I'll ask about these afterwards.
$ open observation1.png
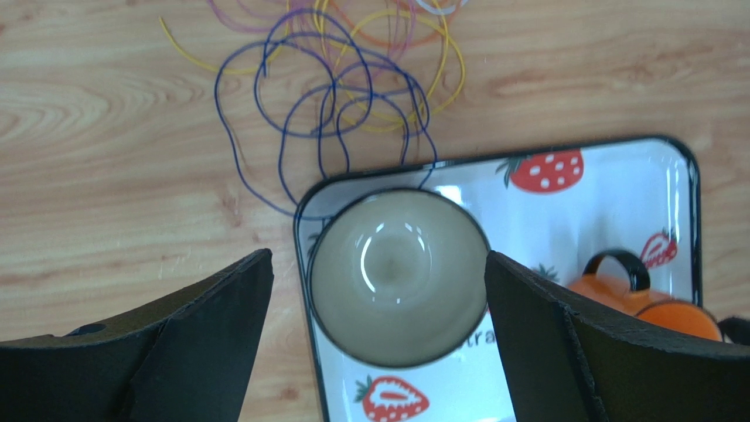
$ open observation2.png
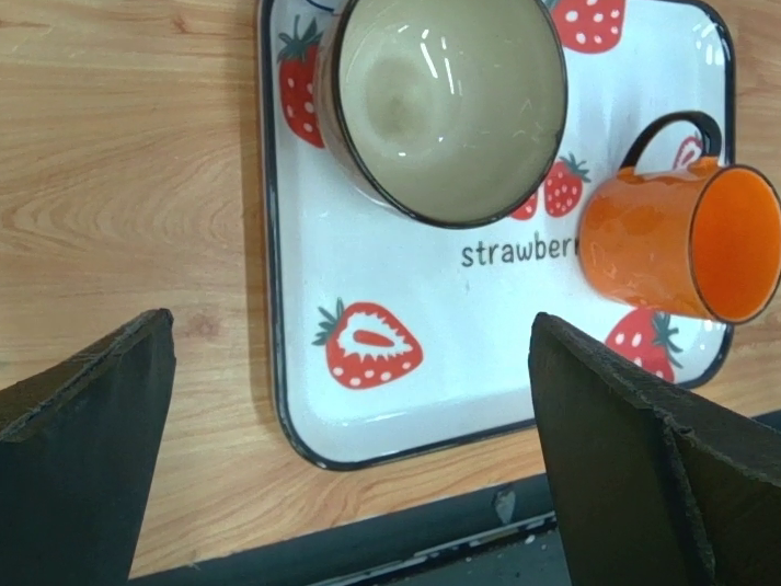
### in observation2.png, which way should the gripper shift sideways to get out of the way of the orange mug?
left

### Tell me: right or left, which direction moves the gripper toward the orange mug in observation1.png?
right

